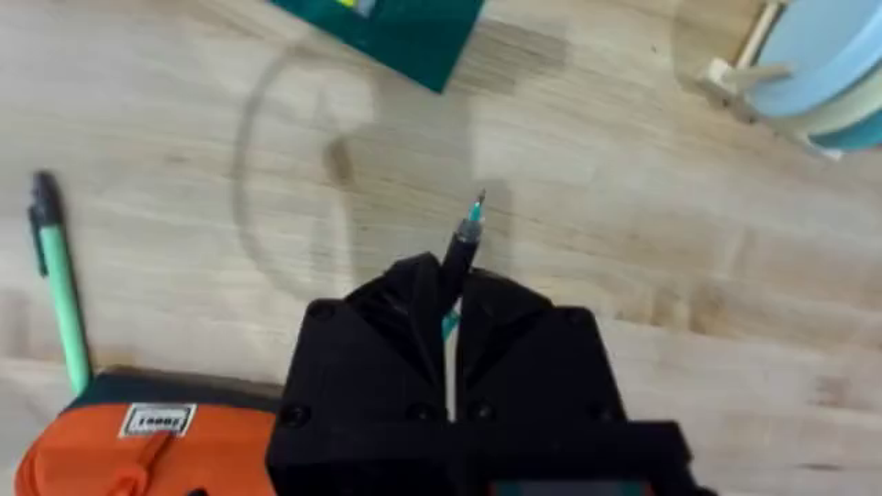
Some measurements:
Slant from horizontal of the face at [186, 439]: 74 degrees
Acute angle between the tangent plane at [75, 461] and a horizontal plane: 69 degrees
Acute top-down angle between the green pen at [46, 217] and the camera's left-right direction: 89 degrees
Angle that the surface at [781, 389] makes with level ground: 0 degrees
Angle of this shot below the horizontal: 74 degrees
